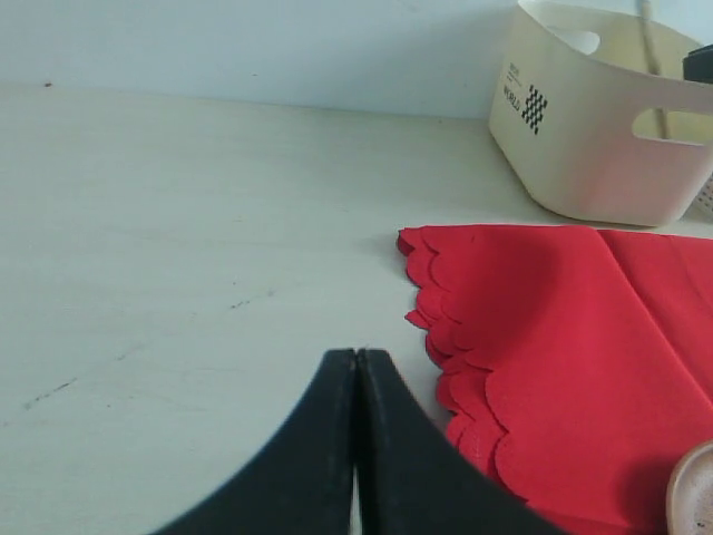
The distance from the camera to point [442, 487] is 0.07 metres.
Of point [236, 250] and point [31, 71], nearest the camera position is point [236, 250].
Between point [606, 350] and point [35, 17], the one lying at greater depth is point [35, 17].
